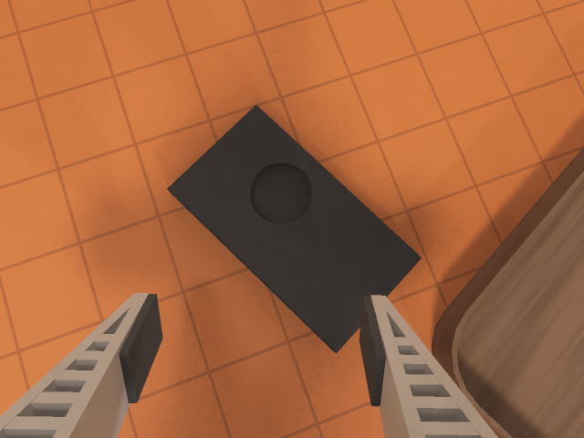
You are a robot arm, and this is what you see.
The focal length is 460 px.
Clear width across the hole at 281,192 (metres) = 0.023 m
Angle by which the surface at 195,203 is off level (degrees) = 0°
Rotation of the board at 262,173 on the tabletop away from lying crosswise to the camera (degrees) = 44°
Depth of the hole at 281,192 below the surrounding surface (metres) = 0.004 m
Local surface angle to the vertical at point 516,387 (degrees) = 90°
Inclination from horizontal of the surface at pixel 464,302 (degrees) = 90°
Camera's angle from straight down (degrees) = 11°
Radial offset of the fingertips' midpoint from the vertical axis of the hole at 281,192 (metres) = 0.044 m
